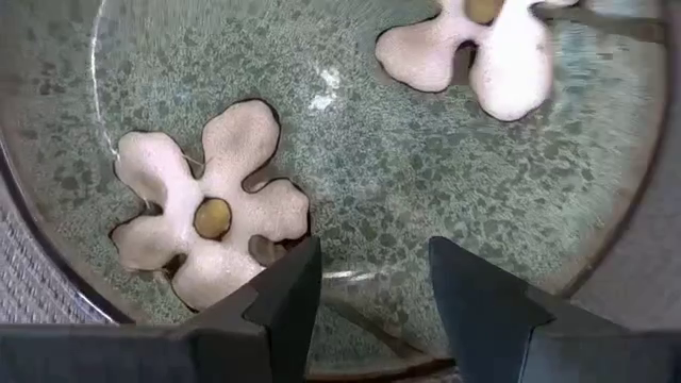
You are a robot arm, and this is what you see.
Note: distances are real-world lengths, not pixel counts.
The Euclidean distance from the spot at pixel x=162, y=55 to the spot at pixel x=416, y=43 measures 10 cm.
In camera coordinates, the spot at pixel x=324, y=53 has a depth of 13 cm.
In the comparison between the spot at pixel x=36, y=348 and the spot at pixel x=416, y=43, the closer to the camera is the spot at pixel x=36, y=348.
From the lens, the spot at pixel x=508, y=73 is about 13 cm away.
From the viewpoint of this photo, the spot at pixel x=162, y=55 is 13 cm away.
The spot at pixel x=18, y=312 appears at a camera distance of 12 cm.
